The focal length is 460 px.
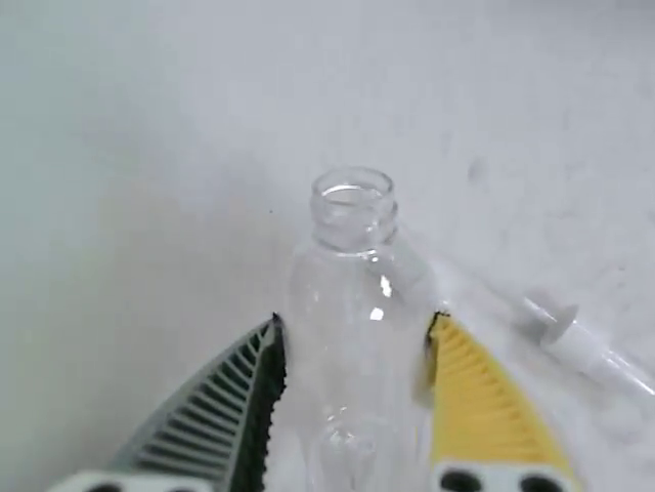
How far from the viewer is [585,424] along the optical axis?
18.8 cm

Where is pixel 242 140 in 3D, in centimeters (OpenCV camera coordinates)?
(-3.6, -4.7, 21.9)

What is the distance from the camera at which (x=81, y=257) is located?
0.691 feet

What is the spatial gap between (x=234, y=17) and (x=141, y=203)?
0.109 m

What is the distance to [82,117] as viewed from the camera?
22.4 centimetres

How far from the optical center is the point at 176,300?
20.5 cm

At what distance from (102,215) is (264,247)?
0.076 metres

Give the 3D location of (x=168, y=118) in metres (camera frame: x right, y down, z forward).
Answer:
(-0.071, -0.058, 0.222)

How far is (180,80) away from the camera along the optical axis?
8.92 inches

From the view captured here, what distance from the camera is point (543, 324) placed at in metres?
0.197

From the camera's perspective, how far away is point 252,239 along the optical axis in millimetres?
210

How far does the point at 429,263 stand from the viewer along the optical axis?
203 millimetres

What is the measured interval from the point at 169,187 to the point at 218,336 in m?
0.072

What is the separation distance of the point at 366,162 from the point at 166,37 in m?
0.120

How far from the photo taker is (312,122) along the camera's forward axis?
8.83 inches

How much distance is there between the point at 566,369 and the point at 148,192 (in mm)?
197

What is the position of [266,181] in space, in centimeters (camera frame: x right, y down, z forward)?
(-2.4, -2.7, 21.5)

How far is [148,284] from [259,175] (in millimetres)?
69
